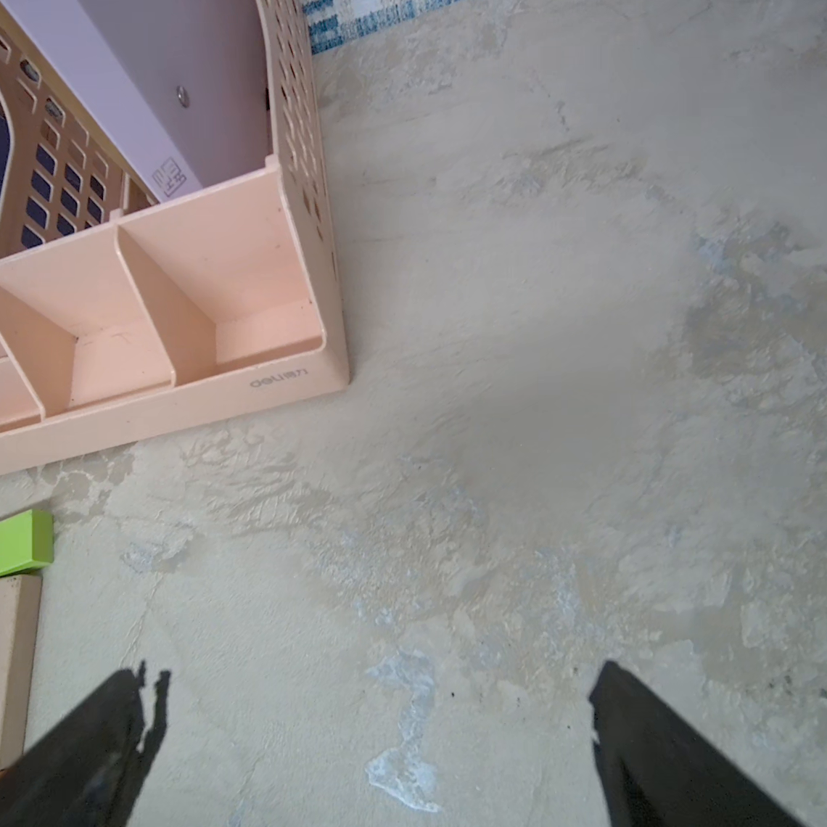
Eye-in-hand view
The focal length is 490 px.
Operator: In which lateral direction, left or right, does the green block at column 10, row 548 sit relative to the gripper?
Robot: Looks like left.
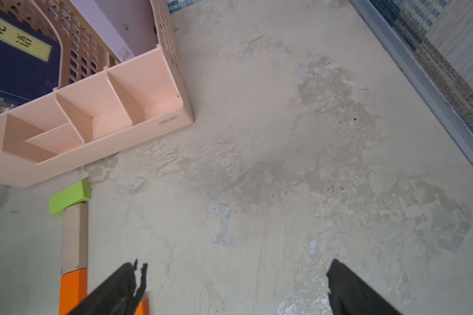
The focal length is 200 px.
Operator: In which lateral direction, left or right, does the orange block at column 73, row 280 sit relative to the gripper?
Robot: Looks like left.
